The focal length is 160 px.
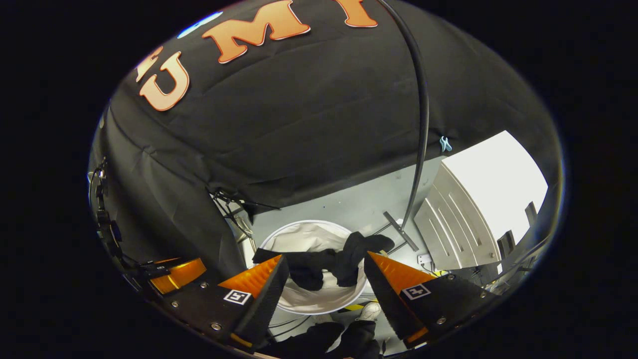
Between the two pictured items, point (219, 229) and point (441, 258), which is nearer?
point (441, 258)

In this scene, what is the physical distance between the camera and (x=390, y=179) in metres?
1.081

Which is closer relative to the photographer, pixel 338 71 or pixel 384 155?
pixel 338 71

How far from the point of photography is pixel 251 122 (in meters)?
0.626

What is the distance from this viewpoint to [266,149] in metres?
0.770

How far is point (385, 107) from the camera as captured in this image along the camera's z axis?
689mm

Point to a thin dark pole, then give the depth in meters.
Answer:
[422, 125], 0.253 meters

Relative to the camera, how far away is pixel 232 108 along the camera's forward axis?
0.540 meters

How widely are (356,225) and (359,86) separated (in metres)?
0.876

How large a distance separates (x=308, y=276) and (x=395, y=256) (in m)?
0.502

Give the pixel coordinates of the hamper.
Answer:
(304, 301)

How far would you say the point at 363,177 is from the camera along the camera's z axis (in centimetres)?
109.3

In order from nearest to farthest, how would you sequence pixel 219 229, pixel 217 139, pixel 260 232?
pixel 217 139, pixel 219 229, pixel 260 232

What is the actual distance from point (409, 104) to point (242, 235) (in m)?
1.535

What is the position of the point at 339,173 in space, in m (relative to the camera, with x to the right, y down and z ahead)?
(0.125, -0.072, 1.038)

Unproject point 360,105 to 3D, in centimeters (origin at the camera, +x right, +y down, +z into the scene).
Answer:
(19.6, -43.0, 66.4)

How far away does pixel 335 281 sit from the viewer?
1.907ft

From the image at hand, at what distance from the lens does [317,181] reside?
1053 mm

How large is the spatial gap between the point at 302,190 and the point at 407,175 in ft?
2.581
